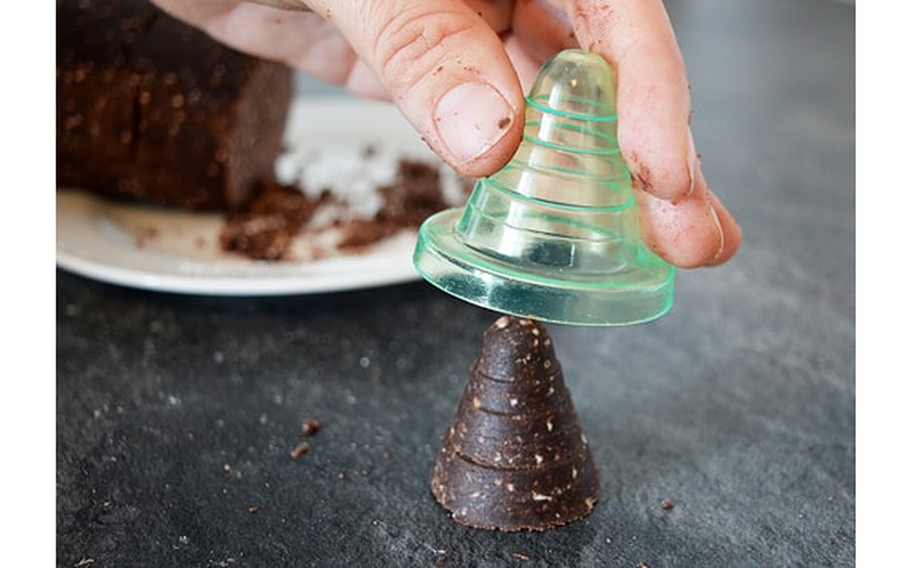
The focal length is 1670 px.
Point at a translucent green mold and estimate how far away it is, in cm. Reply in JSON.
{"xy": [554, 216], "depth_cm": 31.3}
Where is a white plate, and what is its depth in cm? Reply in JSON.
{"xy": [197, 233], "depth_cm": 47.7}
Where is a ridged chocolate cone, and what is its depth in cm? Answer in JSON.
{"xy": [516, 439], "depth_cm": 32.3}
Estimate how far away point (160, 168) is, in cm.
48.2
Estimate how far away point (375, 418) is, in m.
0.368
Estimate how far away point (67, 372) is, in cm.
37.9
